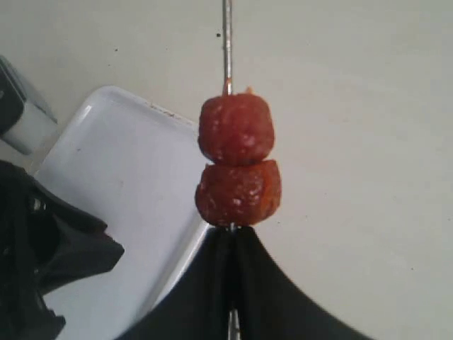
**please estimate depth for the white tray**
approx. 32.4 cm

